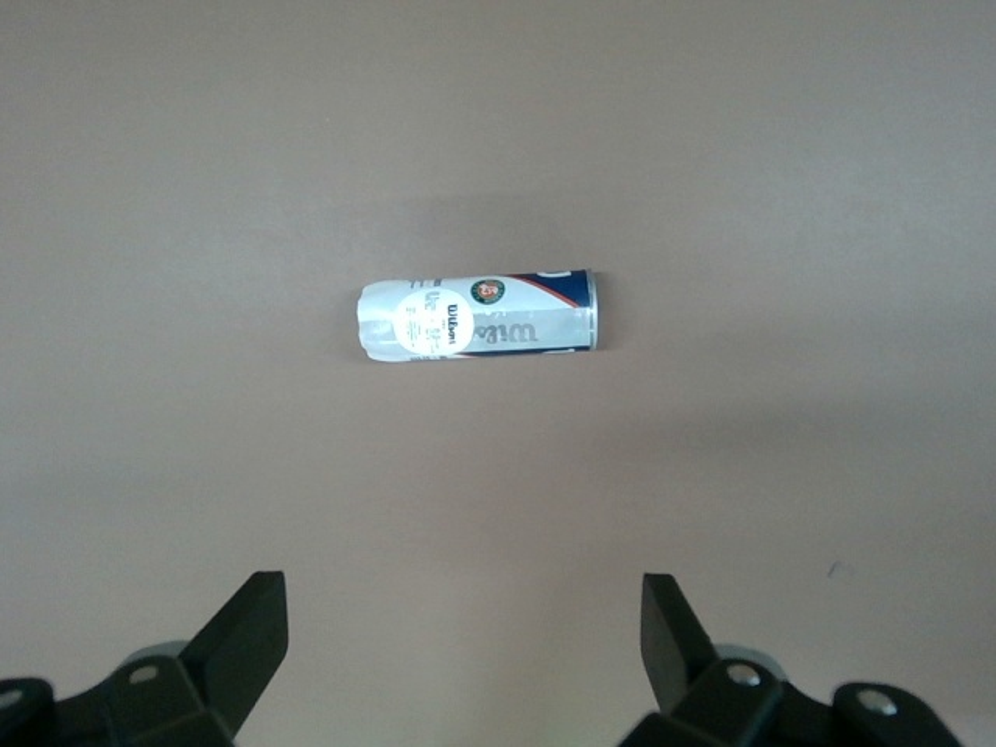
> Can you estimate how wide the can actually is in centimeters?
My estimate is 7.0 cm.
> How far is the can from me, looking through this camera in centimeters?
52.1 cm or so.
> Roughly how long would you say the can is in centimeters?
Probably 20.9 cm.
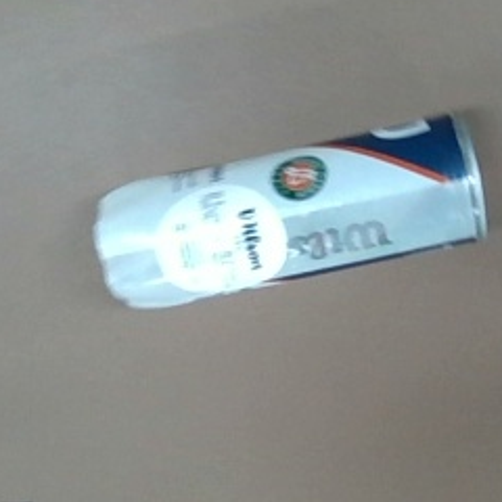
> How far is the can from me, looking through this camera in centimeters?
43.8 cm or so.
